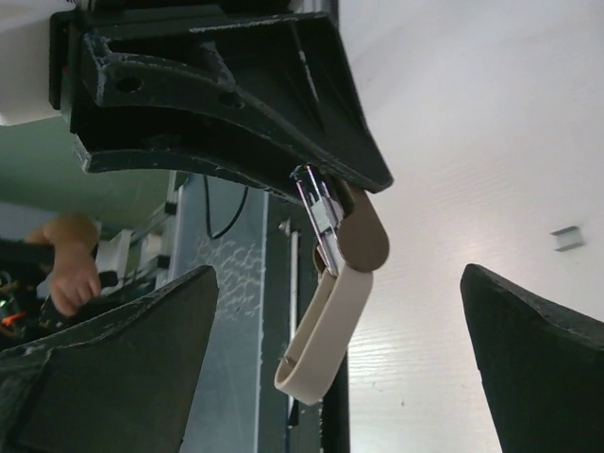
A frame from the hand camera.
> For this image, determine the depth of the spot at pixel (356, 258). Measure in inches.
roughly 6.7 inches
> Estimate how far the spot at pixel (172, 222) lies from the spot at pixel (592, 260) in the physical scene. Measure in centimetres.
roughly 84.3 centimetres
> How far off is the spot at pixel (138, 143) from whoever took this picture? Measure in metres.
roughly 0.172 metres
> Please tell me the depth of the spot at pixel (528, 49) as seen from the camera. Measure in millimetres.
roughly 313 millimetres
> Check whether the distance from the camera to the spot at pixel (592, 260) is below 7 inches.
no
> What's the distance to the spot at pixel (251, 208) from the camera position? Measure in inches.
roughly 25.3 inches
